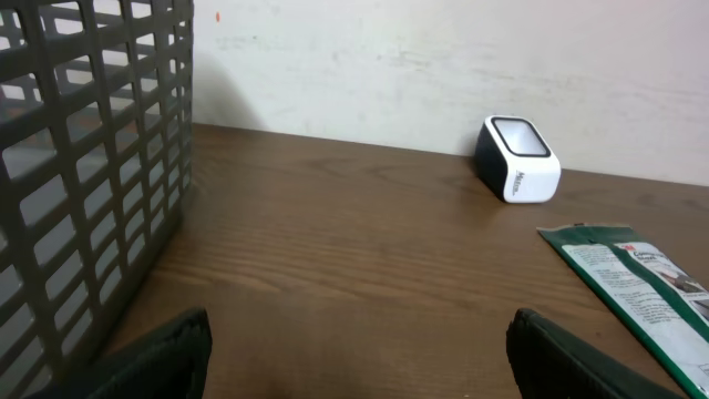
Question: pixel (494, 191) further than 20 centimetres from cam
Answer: Yep

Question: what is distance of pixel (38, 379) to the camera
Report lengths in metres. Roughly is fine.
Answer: I'd estimate 0.18 metres.

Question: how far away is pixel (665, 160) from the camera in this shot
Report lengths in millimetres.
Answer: About 636 millimetres.

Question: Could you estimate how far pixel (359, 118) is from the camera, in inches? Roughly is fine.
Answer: Roughly 23 inches.

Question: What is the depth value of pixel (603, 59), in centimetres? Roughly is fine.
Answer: Estimated at 54 centimetres.

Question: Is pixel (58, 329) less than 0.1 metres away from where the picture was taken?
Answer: Nope

